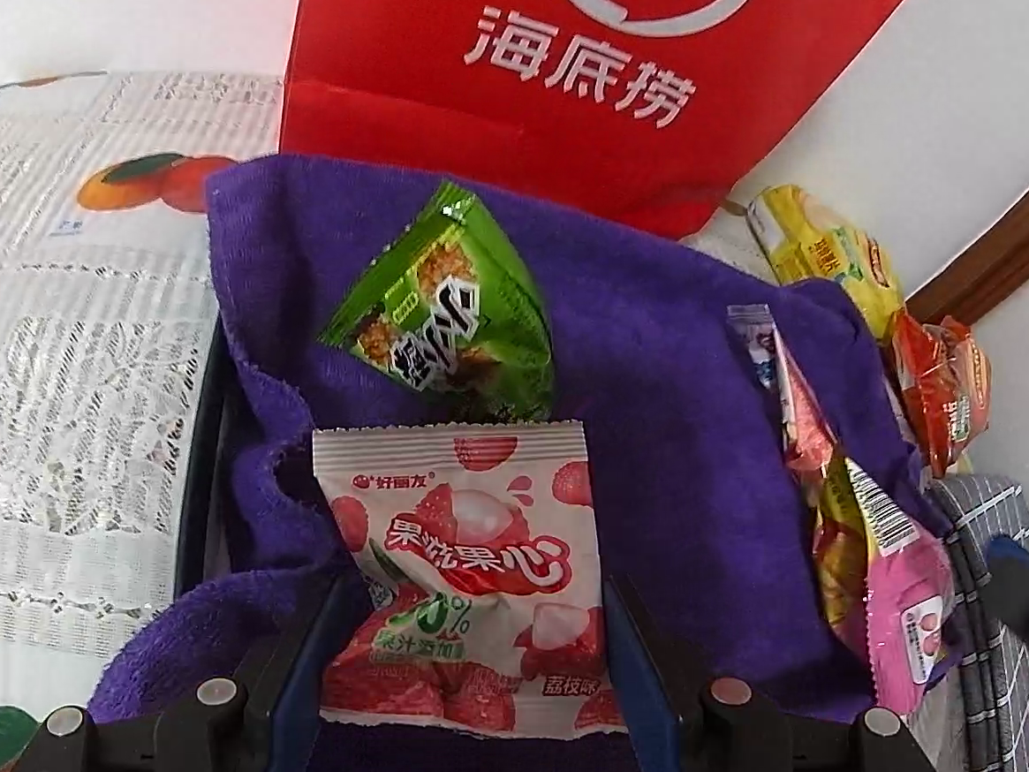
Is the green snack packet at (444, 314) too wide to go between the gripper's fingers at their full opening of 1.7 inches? Yes
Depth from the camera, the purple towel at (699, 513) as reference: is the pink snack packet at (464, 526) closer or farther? closer
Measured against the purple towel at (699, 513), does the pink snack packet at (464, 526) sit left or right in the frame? left
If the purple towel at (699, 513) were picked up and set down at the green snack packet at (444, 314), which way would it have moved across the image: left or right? left
